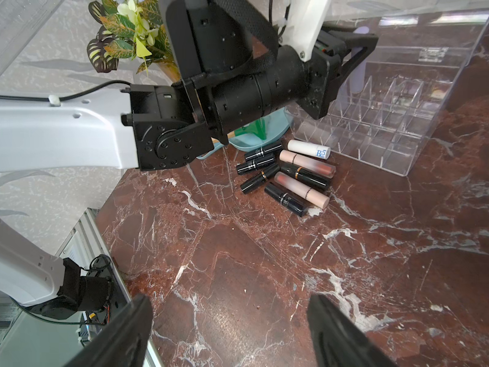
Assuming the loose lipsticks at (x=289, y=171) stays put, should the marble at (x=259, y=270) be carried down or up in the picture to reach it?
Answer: up
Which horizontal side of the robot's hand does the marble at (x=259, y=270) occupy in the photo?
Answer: right
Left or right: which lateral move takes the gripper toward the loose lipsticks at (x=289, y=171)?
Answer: right
